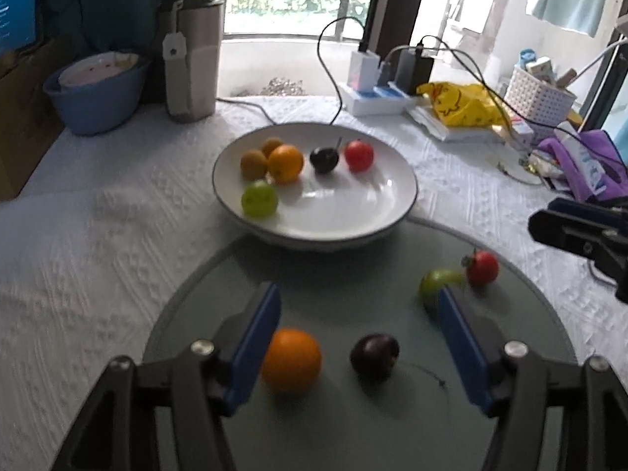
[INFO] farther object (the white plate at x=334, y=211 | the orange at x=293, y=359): white plate
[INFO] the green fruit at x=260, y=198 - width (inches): 1
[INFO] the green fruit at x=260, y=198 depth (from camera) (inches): 9
